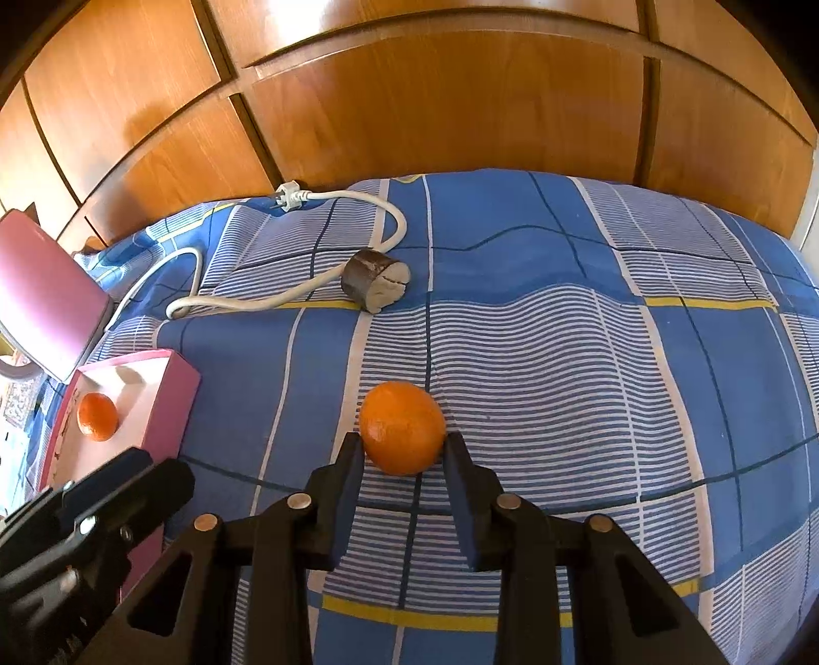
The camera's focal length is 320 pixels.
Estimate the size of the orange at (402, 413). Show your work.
Actual span ≈ 3.5 cm
Edges: (402, 381), (402, 474)
Span in pixels = 474 - 381 = 93 px
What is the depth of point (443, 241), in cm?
19.6
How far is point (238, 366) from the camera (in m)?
0.172
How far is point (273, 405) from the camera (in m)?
0.155
